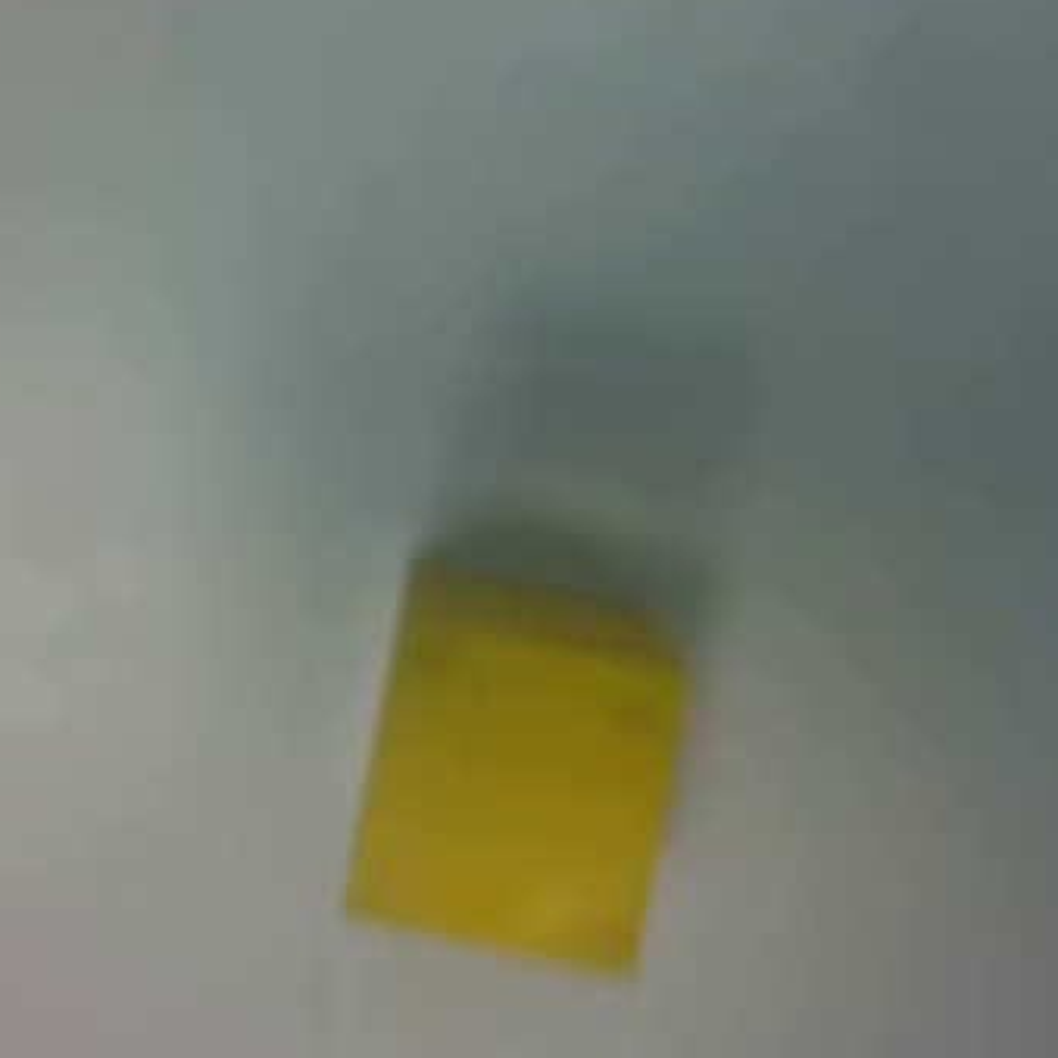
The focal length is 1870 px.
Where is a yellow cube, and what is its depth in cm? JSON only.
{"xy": [535, 706], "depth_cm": 24.4}
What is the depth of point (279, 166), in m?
0.282
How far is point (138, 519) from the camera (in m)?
0.279
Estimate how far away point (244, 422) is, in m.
0.280
